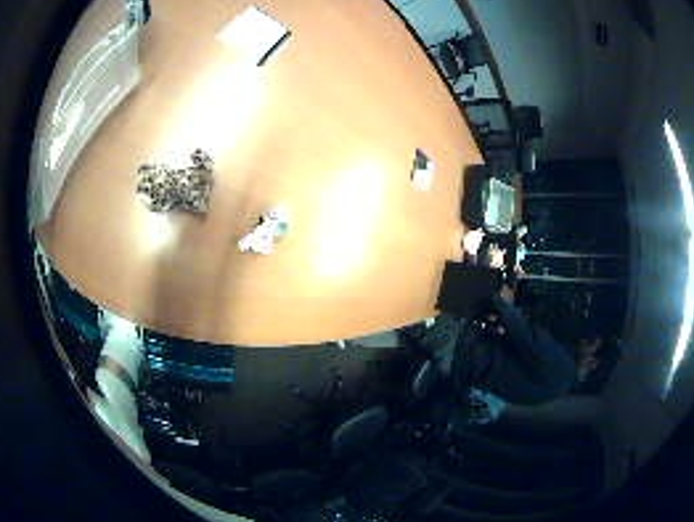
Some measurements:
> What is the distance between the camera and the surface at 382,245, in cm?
67.7
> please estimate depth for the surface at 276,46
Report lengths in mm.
296
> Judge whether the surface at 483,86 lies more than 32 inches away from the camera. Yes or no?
yes
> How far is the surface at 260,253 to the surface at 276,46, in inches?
20.7
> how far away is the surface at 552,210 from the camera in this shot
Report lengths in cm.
244.3
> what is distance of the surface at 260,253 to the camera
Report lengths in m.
0.448
